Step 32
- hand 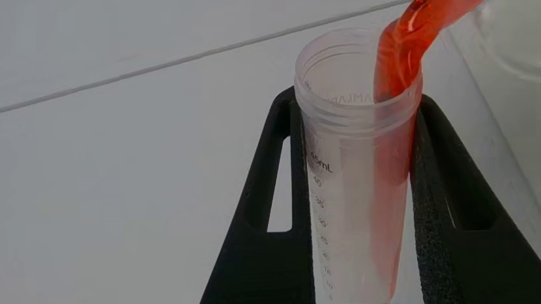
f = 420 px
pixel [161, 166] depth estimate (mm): 375
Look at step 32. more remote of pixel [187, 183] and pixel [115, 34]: pixel [115, 34]
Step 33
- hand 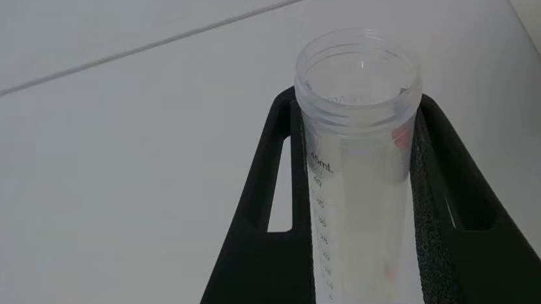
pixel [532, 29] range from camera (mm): 325
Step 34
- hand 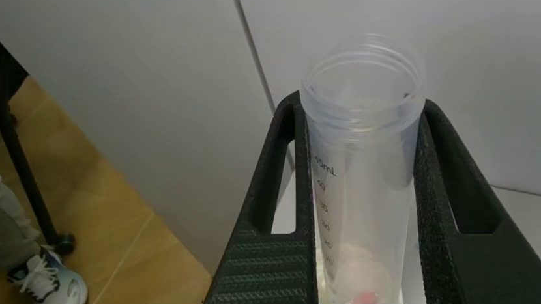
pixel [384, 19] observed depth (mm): 295
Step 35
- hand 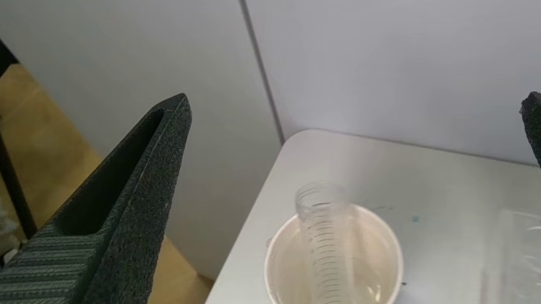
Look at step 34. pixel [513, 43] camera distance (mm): 263
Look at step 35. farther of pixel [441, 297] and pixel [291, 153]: pixel [291, 153]
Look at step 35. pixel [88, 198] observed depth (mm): 89
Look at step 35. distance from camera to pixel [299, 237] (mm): 281
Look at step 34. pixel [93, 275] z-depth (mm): 1426
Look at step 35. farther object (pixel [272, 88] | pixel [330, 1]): pixel [272, 88]
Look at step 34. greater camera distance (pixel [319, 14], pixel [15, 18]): pixel [15, 18]
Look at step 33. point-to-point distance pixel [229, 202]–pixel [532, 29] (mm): 294
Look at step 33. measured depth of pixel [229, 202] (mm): 351
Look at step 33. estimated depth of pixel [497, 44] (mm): 337
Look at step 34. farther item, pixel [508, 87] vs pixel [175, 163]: pixel [175, 163]
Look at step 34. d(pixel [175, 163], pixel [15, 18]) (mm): 297
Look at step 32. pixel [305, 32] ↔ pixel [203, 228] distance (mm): 199
